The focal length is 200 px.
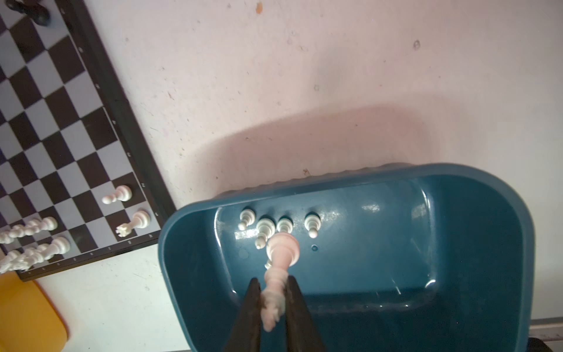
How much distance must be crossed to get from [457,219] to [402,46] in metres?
0.131

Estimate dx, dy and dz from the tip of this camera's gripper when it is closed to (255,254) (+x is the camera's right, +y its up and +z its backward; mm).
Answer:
(-15, -30, -121)

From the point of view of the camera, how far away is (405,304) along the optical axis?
19.3cm

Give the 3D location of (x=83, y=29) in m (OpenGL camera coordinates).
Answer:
(-0.170, 0.125, -0.179)

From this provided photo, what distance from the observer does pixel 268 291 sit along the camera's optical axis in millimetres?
83

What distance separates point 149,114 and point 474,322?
1.088 ft

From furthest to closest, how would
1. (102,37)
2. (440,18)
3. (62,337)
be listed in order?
(62,337) → (102,37) → (440,18)

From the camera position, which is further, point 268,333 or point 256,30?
point 268,333

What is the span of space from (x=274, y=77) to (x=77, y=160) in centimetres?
22.4

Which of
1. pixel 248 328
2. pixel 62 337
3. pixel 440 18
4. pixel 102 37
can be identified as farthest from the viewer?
pixel 62 337

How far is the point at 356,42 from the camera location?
15.6 centimetres

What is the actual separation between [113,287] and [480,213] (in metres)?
0.403

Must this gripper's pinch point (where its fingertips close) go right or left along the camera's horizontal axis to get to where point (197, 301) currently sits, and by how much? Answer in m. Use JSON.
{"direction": "left", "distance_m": 0.068}

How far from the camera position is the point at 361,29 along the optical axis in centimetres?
15.3

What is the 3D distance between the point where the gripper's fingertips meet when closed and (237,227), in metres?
0.121

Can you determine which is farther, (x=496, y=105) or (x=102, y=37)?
(x=102, y=37)

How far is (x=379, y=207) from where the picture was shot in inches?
7.05

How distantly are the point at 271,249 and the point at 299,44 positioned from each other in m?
0.152

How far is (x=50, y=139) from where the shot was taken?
21.3 centimetres

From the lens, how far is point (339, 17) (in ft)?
0.505

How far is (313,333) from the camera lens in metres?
0.062

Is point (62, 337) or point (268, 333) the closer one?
point (268, 333)

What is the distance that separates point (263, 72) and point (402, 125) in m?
0.125

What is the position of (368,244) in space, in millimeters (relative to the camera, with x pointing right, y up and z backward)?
(94, -62, -190)

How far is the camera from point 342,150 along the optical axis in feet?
0.581

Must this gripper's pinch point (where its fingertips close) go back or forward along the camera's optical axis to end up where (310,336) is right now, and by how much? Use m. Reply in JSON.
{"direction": "back", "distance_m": 0.034}

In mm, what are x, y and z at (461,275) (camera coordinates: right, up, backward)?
(153, -75, -158)
